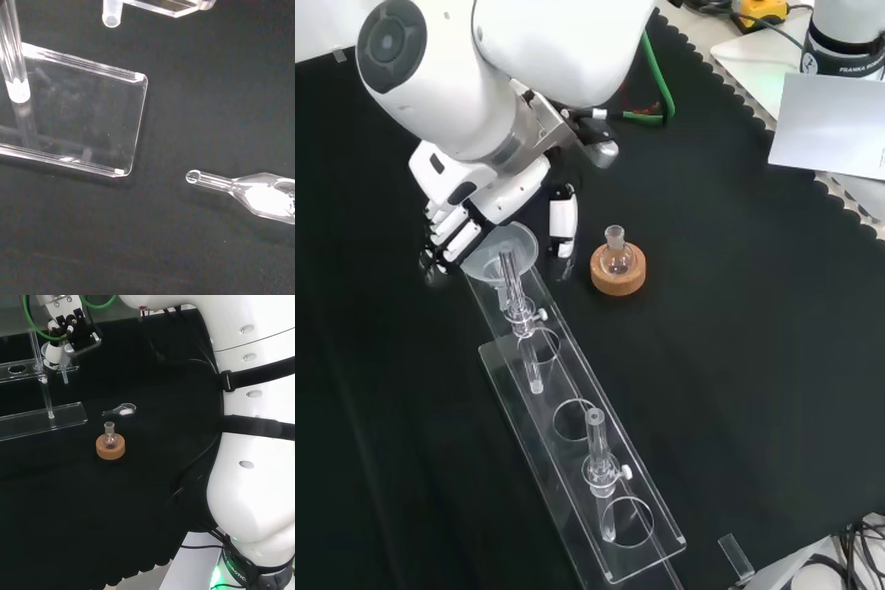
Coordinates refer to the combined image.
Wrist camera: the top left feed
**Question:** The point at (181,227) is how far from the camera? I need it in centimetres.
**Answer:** 29.7 centimetres

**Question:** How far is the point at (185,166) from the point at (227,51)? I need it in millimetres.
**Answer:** 131 millimetres

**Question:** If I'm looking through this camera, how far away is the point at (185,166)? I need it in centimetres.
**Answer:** 31.7 centimetres

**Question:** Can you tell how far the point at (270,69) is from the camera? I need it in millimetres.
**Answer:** 373 millimetres

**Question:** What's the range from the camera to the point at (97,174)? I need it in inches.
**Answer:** 11.7 inches

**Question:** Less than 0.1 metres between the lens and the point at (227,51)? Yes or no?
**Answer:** no

